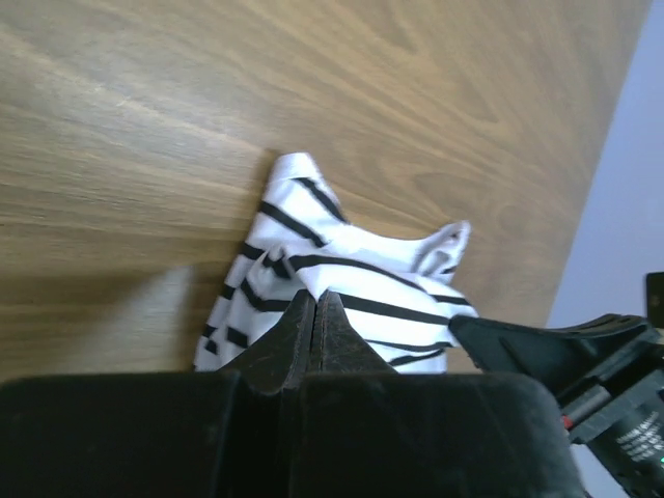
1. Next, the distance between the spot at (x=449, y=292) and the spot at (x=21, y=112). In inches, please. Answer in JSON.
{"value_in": 9.9}
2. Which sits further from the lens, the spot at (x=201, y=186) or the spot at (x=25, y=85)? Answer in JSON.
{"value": "spot at (x=201, y=186)"}
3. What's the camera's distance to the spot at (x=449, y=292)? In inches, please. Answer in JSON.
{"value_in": 11.2}
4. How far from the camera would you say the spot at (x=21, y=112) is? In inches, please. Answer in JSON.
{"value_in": 4.1}
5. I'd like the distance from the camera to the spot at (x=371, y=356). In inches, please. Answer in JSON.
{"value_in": 3.4}
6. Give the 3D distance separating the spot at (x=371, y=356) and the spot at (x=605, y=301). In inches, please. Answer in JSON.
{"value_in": 28.1}
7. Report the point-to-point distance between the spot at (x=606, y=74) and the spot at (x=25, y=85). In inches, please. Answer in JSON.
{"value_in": 25.6}
